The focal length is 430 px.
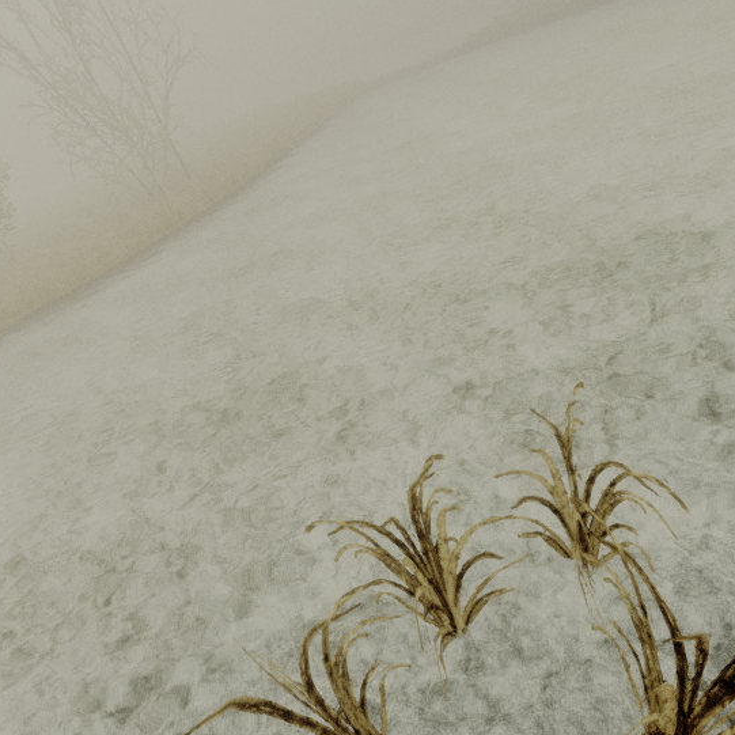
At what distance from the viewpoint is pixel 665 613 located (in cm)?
130

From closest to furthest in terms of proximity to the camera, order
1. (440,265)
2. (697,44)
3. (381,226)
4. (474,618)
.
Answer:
(474,618) → (440,265) → (381,226) → (697,44)

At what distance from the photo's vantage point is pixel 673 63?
12.1 m

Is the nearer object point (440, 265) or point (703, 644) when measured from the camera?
point (703, 644)

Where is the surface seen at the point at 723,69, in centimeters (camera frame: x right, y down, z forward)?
(843, -702, 1024)

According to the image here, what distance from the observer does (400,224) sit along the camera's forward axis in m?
9.14

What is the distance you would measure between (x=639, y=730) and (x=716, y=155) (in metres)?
8.39

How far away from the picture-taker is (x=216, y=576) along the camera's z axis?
3.91 meters

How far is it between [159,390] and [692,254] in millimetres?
7629

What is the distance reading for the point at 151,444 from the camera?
5.84 m

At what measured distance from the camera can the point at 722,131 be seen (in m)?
7.70

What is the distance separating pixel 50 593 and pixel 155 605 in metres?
1.40

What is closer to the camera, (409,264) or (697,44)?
(409,264)

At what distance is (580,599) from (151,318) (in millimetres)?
9310

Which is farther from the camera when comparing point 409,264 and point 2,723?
point 409,264

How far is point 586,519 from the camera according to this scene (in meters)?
2.47

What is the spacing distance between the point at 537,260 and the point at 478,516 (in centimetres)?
425

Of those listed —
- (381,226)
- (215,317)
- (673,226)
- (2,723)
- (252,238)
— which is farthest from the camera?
(252,238)

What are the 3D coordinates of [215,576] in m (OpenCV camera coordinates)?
(-1.37, 1.89, 3.92)

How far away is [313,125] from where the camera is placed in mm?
23540

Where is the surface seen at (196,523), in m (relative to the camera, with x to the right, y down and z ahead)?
(-1.76, 1.62, 4.49)

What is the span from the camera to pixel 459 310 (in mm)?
5952
